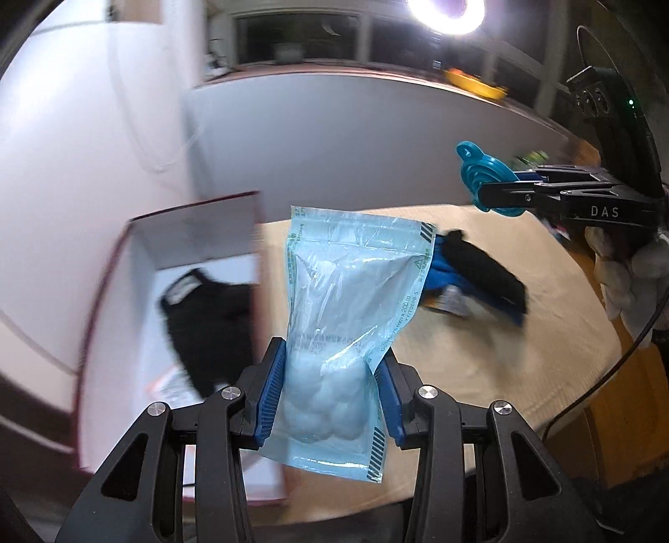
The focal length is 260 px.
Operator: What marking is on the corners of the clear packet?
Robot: It has short, dark diagonal stripes at its corners.
Operator: What's the distance from my viewpoint to the striped tablecloth located at (481, 355)?
Robot: 262 mm
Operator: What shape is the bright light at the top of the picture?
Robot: A ring
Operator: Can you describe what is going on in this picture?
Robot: A gripper with blue pads holds up a see-through packet with soft white contents above a cloth-covered table and an open box, while another gripper on the right holds a turquoise item.
